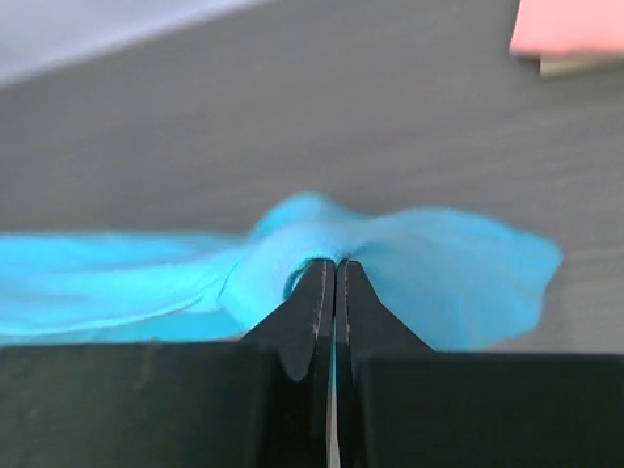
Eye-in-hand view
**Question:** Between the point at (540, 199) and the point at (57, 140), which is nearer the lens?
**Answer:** the point at (540, 199)

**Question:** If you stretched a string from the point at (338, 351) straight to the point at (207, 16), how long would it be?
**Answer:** roughly 740 millimetres

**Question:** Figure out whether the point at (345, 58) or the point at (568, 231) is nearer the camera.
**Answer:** the point at (568, 231)

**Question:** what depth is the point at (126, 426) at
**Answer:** roughly 33 millimetres

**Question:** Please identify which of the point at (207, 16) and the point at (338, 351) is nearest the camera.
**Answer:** the point at (338, 351)

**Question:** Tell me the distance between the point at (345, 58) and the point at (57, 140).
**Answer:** roughly 452 millimetres

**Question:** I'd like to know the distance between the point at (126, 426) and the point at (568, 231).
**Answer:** roughly 476 millimetres

